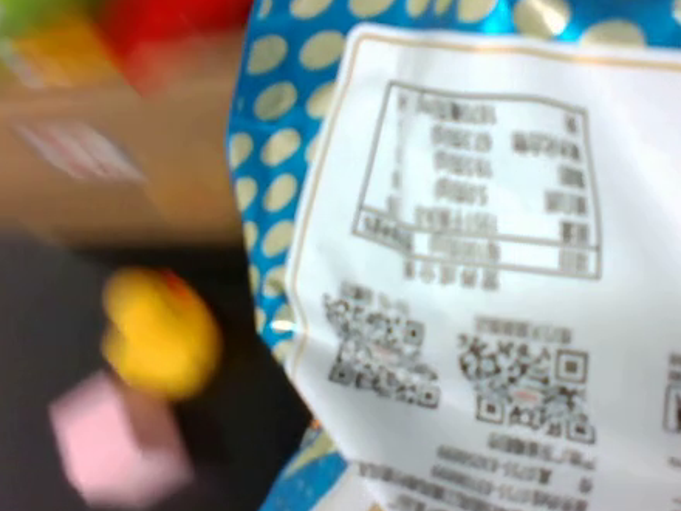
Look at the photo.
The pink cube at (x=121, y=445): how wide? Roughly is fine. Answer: 2 inches
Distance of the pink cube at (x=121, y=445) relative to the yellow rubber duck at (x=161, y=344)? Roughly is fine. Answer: 2 inches
